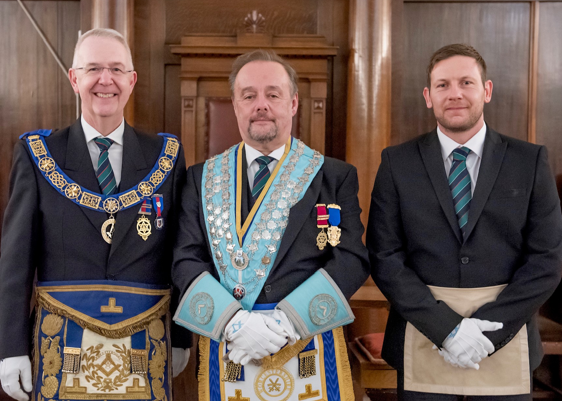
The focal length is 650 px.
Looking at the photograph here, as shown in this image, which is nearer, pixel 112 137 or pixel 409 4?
pixel 112 137

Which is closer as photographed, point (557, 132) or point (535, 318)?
point (535, 318)

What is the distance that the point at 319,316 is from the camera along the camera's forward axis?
171cm

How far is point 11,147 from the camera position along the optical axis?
3918 millimetres

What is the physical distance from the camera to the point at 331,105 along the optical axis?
397 centimetres

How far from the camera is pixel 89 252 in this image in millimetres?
1792

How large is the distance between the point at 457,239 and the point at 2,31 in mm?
3169

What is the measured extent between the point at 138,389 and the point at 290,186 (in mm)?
709

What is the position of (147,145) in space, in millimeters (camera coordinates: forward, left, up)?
(1971, 409, 170)

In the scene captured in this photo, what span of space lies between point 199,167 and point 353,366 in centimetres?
121

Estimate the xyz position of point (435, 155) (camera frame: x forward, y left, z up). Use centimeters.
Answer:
(198, -47, 14)

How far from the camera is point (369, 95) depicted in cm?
379

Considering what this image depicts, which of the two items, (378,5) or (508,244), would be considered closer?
(508,244)

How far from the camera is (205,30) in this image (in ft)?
12.8

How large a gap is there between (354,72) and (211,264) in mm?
2228

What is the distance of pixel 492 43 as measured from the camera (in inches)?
157

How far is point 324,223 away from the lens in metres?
1.83

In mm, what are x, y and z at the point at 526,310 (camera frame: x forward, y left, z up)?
(1834, -690, -310)

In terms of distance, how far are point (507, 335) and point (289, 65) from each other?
994 millimetres

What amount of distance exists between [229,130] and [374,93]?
88 centimetres

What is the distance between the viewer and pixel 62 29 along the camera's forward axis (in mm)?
3880
